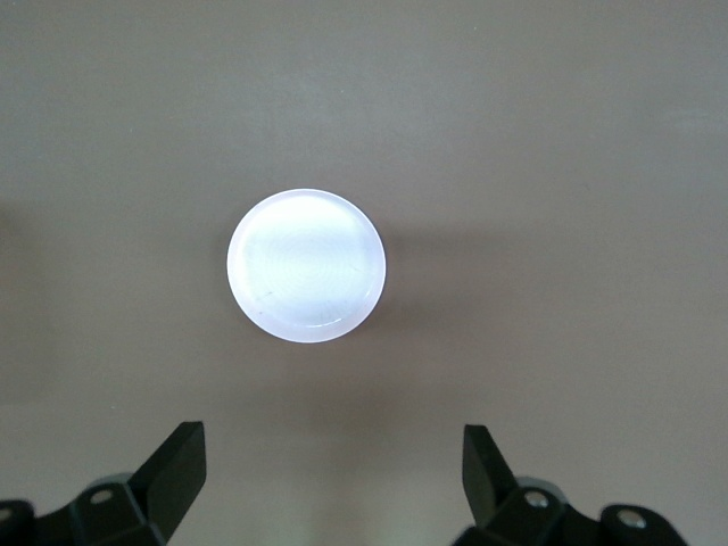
In this image, is the white plate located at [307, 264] less than 60 centimeters from the tips of the fingers? (Y/N)

Y

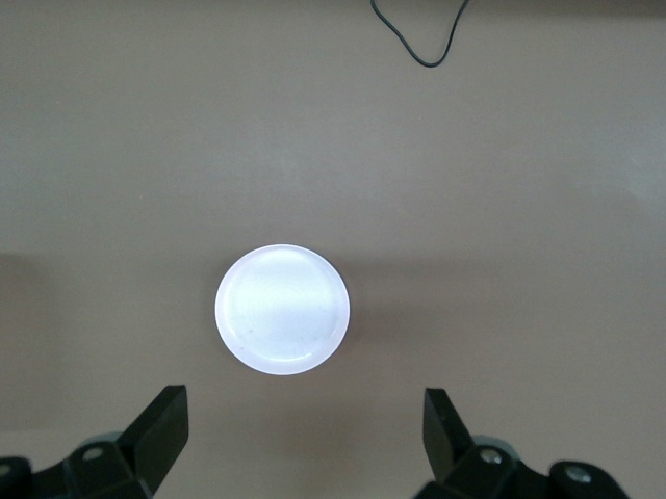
In this image, is the white plate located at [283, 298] less than 32 centimeters from the tips of the fingers? (Y/N)

N

